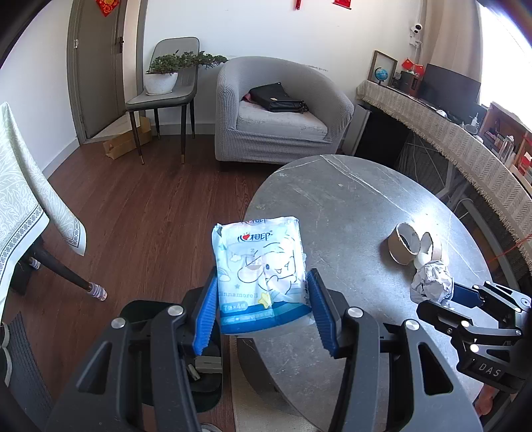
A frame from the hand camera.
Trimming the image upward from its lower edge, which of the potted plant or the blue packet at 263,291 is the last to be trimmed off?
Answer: The potted plant.
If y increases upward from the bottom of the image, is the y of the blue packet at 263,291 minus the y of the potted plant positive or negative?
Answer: Negative.
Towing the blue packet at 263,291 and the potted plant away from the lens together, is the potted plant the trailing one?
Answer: No.
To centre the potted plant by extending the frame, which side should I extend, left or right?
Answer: Left.
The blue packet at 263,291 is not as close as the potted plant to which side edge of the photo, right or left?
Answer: Left.
